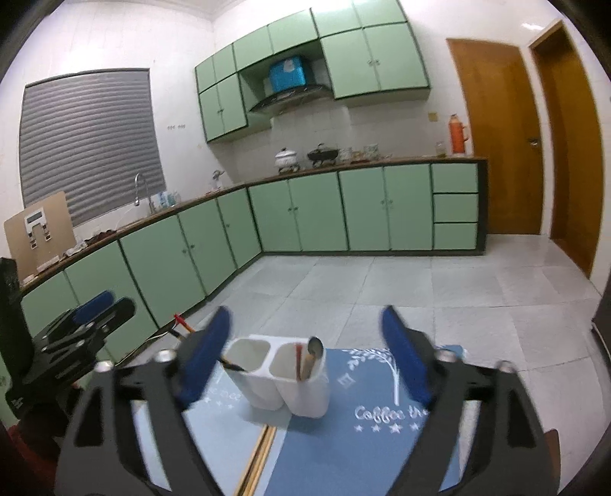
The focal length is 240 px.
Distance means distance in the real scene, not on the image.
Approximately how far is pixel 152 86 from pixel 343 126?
80.36 inches

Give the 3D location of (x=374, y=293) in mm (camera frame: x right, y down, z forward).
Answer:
(443, 281, 1456)

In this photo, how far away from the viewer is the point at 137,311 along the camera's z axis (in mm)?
1204

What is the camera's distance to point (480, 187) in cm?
132.2

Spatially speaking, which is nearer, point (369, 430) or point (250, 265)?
point (369, 430)

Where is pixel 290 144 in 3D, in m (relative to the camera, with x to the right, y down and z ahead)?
(-0.165, -1.150, 2.377)

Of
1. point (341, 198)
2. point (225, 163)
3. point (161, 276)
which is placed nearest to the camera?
point (161, 276)

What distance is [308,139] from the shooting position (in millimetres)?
2276

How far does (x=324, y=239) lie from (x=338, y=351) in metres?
1.684

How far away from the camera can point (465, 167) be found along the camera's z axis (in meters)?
1.325

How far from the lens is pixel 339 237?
6.628ft

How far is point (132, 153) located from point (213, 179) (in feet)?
3.274

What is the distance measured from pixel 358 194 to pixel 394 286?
772 millimetres

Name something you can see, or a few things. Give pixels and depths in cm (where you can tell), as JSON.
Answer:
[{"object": "red chopstick", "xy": [299, 361]}, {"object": "spoon", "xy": [315, 351], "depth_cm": 30.2}, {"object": "holder", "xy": [283, 376], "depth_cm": 28.2}]

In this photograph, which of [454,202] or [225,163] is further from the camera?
[225,163]

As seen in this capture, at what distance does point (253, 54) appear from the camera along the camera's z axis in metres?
1.644

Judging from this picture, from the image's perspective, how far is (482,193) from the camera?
4.369 feet

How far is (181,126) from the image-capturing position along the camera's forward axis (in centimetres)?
198.1
